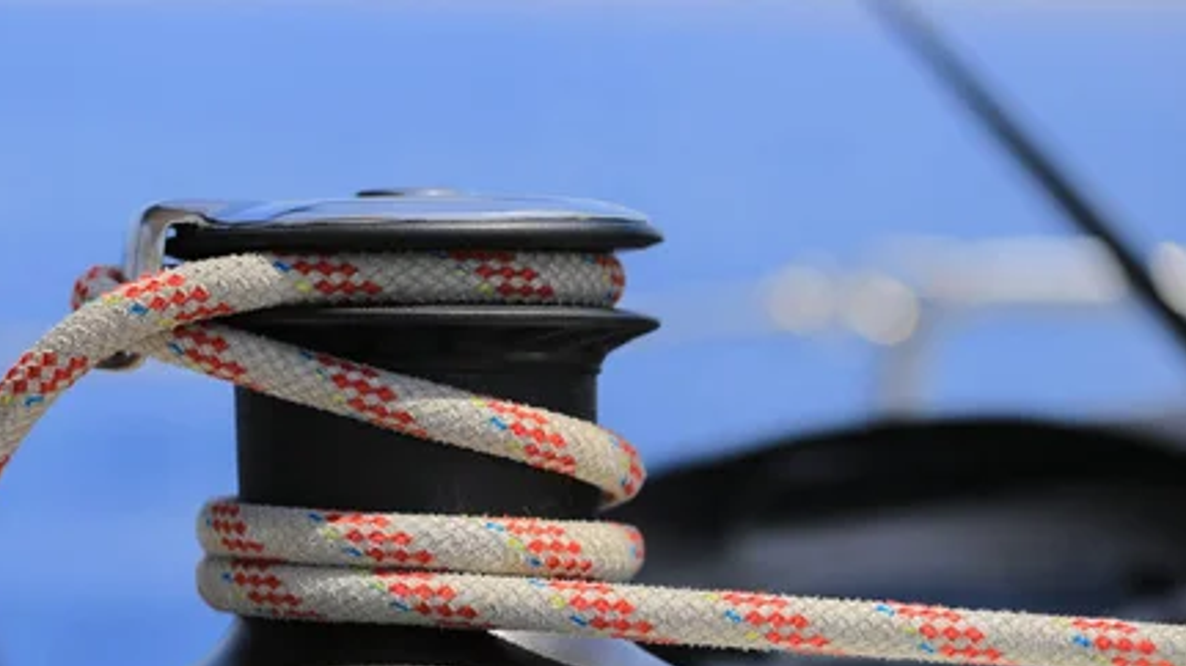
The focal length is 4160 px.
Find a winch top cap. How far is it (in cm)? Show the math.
Location: (383, 227)
Edges: (136, 232), (648, 221)
Apparent size = sqrt((648 - 136)^2 + (232 - 221)^2) = 512 px
Actual size ≈ 10.7 cm
Distance from the camera = focal length * actual size / apparent size = 4160 * 10.7 / 512 = 86.9 cm
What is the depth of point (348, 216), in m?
0.867
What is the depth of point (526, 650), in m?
0.872
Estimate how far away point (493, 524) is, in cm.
87.4
